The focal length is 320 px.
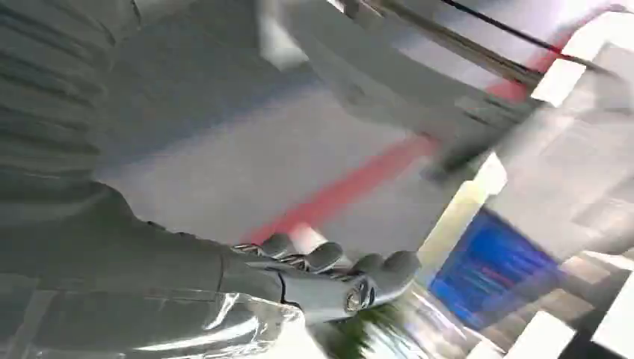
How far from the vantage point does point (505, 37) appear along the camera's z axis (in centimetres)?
303.5

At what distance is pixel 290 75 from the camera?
5.407 feet

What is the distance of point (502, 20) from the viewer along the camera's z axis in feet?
9.127
